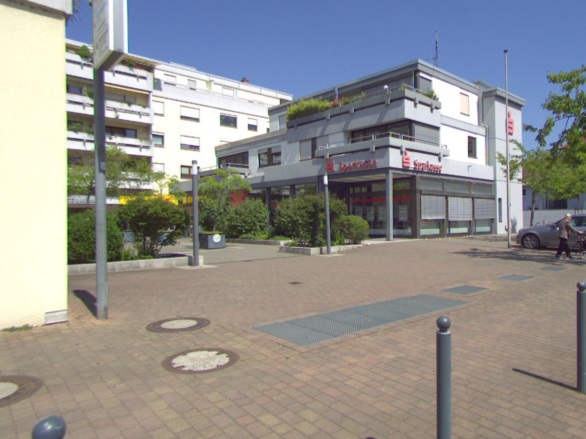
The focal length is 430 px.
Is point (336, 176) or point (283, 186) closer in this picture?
point (336, 176)

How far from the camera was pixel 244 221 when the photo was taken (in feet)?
86.4

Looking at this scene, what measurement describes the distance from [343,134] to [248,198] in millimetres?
8346

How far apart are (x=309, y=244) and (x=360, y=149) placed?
695cm

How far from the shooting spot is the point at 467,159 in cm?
2599

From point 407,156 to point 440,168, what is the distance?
3.12 metres

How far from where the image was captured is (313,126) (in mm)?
27403

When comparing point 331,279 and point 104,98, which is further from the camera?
point 331,279

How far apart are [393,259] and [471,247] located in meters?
5.47

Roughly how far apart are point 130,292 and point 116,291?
249mm

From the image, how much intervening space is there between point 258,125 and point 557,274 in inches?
1542

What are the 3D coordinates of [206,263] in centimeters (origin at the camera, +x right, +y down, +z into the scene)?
(-273, 133, 1403)

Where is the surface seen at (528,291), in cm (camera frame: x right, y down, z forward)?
(450, 132, 783)

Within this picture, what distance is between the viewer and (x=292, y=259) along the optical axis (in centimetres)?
1458

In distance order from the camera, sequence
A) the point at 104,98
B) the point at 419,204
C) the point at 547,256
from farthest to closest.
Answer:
the point at 419,204 > the point at 547,256 > the point at 104,98

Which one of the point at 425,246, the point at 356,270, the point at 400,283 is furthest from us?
the point at 425,246

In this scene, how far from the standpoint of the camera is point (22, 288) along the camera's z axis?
18.4 feet

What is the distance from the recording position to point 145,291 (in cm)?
824

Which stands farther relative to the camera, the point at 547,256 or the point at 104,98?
the point at 547,256

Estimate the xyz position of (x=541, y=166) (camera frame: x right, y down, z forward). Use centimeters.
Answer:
(1133, -234, 1859)

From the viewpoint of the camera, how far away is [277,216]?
78.3 feet

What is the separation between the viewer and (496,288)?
26.4 ft

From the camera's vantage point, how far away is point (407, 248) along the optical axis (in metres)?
16.6
